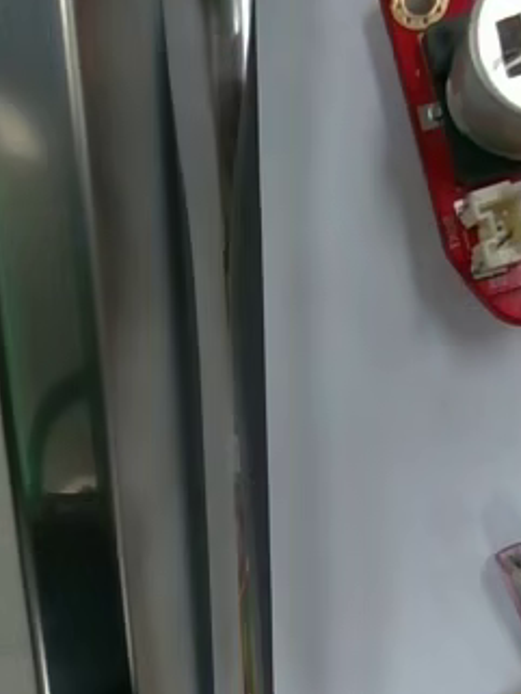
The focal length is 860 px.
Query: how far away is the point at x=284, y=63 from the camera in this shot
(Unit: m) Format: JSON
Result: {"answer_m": 0.104}
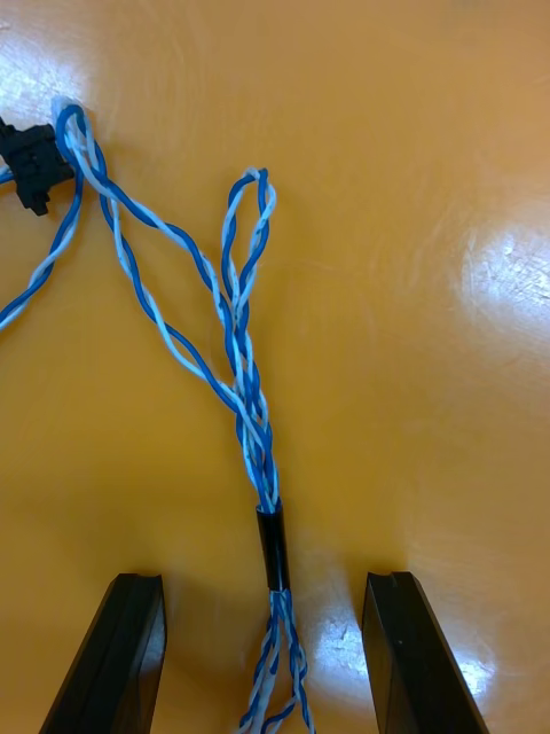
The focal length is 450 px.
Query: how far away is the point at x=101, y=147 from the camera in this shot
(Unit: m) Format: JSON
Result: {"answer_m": 0.078}
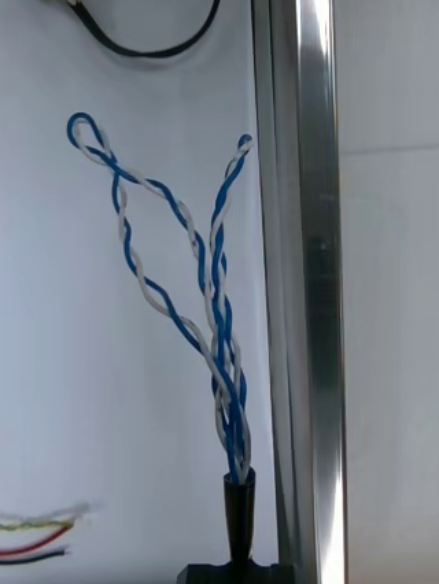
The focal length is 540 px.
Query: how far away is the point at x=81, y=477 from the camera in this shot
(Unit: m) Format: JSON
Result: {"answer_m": 0.216}
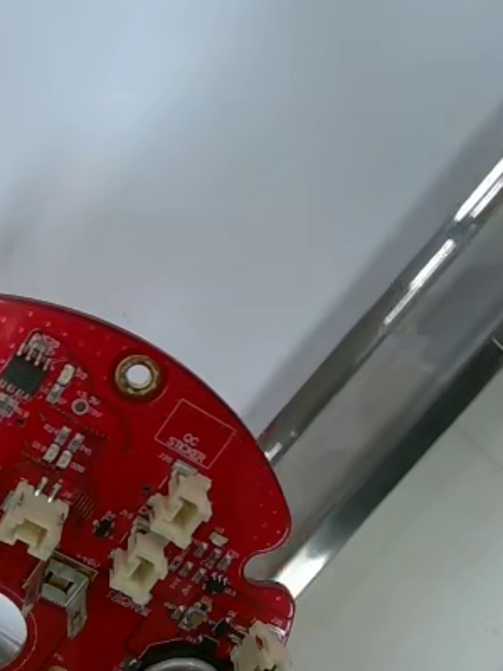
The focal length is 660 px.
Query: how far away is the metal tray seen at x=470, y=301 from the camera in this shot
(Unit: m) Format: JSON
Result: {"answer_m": 0.180}
